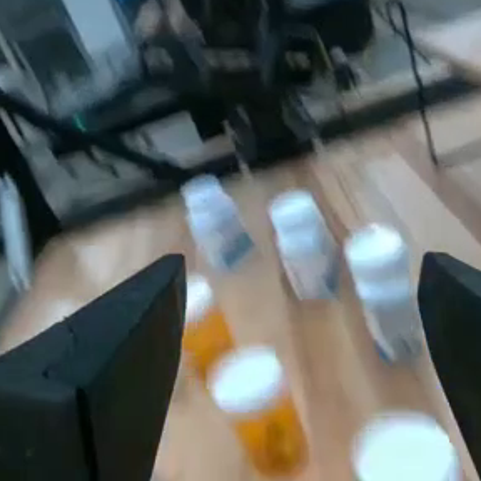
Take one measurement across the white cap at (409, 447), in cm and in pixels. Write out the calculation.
Actual size ≈ 4.4 cm
Edge pixels: (354, 447), (453, 447)
Size in pixels = 453 − 354 = 99 px
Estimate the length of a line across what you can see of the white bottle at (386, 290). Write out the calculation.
Actual size ≈ 9.3 cm
Edge pixels: (368, 226), (406, 357)
Size in pixels = √((406 − 368)² + (357 − 226)²) = 136 px
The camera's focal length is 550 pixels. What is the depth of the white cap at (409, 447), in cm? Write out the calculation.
Depth = focal length × actual size ÷ size in pixels = 550 × 4.4 ÷ 99 = 24.4 cm
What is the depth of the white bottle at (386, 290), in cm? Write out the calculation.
Depth = focal length × actual size ÷ size in pixels = 550 × 9.3 ÷ 136 = 37.6 cm
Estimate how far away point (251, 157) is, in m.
0.775
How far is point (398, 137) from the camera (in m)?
0.719
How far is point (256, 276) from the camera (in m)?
0.535
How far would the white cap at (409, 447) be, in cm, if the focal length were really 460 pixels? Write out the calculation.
Depth = focal length × actual size ÷ size in pixels = 460 × 4.4 ÷ 99 = 20.4 cm
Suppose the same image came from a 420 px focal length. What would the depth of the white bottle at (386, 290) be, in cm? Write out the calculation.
Depth = focal length × actual size ÷ size in pixels = 420 × 9.3 ÷ 136 = 28.7 cm
